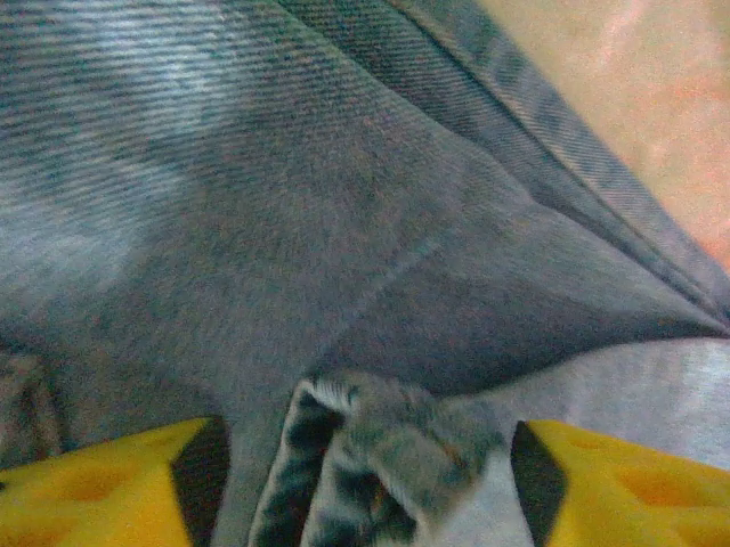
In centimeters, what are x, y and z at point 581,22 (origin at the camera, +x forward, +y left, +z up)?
(13.7, -6.7, 7.7)

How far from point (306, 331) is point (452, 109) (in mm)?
70

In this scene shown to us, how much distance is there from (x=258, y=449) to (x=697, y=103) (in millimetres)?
214

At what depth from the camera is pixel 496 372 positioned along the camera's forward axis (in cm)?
15.9

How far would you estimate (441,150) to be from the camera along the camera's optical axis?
11.8 centimetres

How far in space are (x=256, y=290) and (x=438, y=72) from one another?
70mm

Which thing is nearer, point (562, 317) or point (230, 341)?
point (230, 341)

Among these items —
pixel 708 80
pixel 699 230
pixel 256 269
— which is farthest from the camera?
pixel 699 230

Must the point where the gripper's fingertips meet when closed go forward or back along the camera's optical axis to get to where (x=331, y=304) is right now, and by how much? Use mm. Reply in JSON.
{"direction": "forward", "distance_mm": 23}

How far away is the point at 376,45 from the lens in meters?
0.10

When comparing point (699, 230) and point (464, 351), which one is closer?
point (464, 351)

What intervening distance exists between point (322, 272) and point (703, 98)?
0.600 feet

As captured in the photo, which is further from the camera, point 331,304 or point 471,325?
point 471,325

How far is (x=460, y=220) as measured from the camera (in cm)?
13.0

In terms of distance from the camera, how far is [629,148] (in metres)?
0.17

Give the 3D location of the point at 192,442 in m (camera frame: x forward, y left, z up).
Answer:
(0.077, 0.030, -0.029)

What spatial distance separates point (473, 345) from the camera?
0.488ft

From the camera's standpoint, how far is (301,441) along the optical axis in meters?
0.12

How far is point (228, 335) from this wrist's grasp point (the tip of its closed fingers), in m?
0.04

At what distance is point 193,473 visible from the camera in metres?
0.08

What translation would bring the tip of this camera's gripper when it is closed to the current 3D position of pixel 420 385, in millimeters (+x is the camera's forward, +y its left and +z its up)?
(45, -16, -5)

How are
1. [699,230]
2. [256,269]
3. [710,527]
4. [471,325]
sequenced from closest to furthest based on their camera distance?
[710,527]
[256,269]
[471,325]
[699,230]

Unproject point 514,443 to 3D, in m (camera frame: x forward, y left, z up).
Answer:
(0.093, -0.031, -0.036)

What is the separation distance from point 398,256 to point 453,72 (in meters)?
0.05

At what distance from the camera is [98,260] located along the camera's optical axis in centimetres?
8.4

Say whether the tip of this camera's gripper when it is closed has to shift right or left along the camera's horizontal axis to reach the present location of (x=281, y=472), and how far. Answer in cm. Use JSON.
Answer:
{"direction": "left", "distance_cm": 2.4}

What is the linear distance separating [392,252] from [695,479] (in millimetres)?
79
